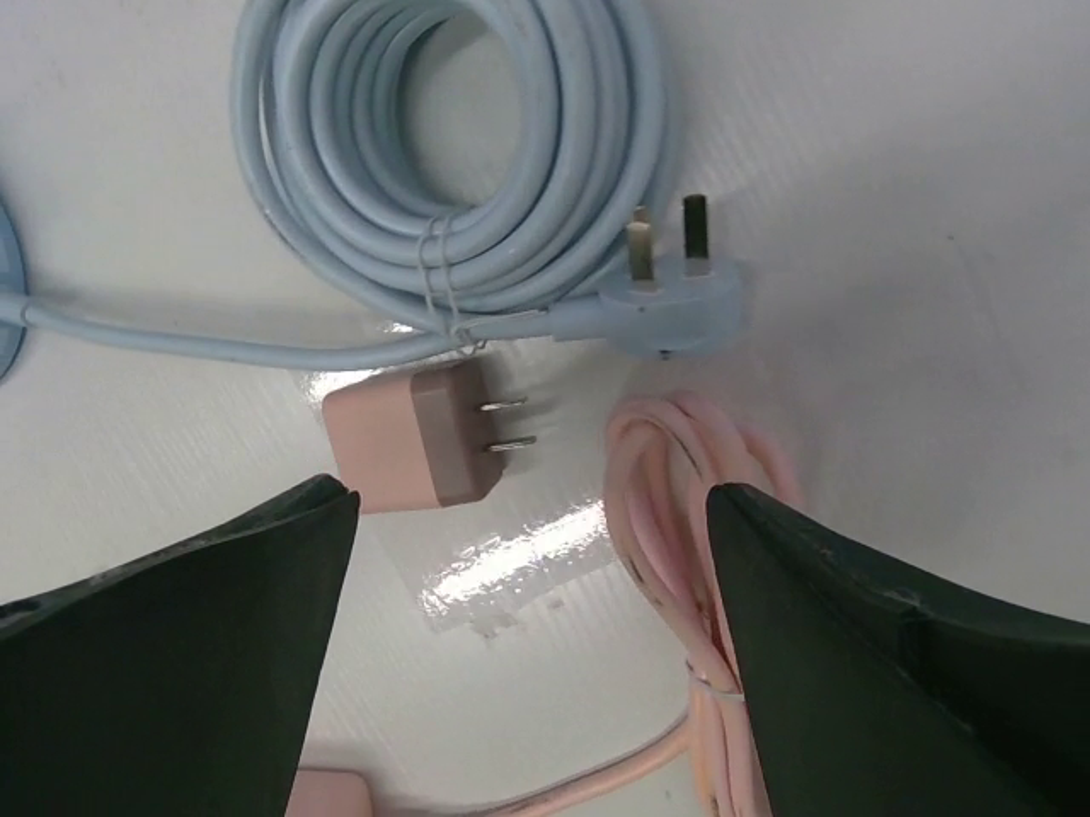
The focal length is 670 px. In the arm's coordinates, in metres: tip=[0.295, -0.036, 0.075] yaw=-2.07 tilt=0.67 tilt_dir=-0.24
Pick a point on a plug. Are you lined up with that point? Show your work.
Plug: pixel (414, 434)
Where the gripper would land if lowered vertically: (575, 415)
Error right in the picture ≈ -0.044 m
Error up in the picture ≈ -0.001 m
Picture right, in the arm's axes = (cos(yaw), sin(yaw)) = (cos(-2.07), sin(-2.07)) = (-0.479, -0.878)
Picture up, in the arm's axes = (-sin(yaw), cos(yaw)) = (0.878, -0.479)
Move = error right × picture right + error up × picture up = -0.044 × (-0.479, -0.878) + (-0.001) × (0.878, -0.479) = (0.020, 0.039) m
Goal = tip + move = (0.295, -0.036) + (0.020, 0.039) = (0.315, 0.003) m
Distance to move = √(0.020² + 0.039²) = 0.044 m
Lined up (within 0.02 m)? 0.044 ≥ 0.02, so no
